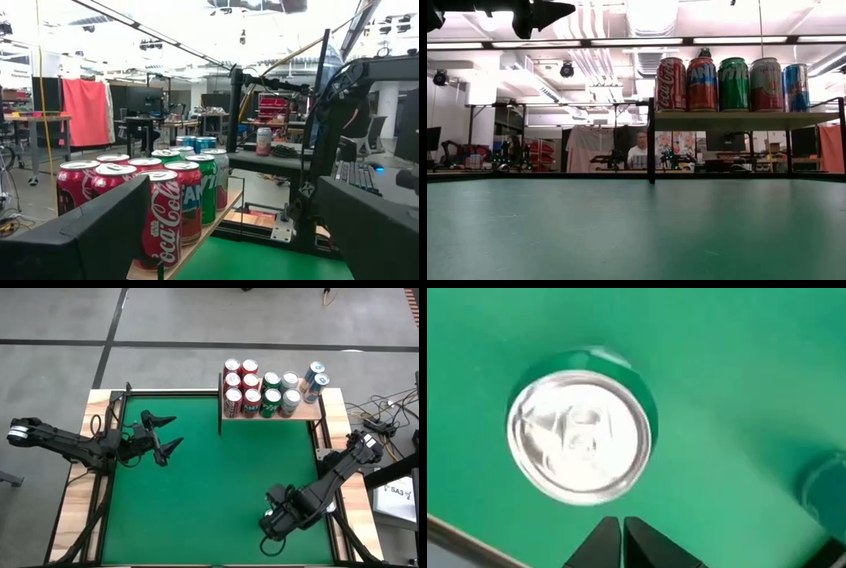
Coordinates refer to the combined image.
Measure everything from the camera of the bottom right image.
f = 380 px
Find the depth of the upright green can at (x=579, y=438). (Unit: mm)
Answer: 145 millimetres
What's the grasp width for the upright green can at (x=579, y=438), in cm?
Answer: 6.1 centimetres
